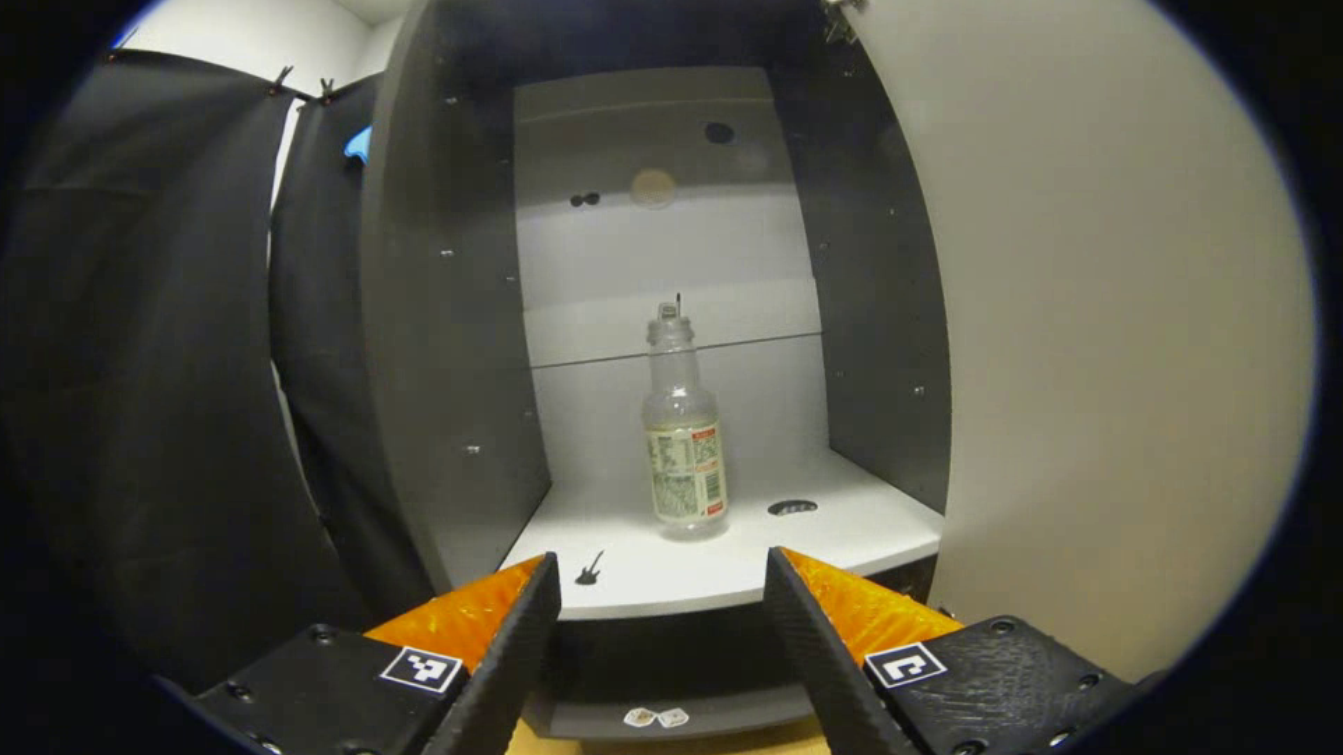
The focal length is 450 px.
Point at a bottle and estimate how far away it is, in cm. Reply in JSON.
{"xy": [690, 498], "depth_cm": 33.6}
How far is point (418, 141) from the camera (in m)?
0.244
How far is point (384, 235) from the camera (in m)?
0.212
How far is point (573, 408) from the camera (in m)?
0.526
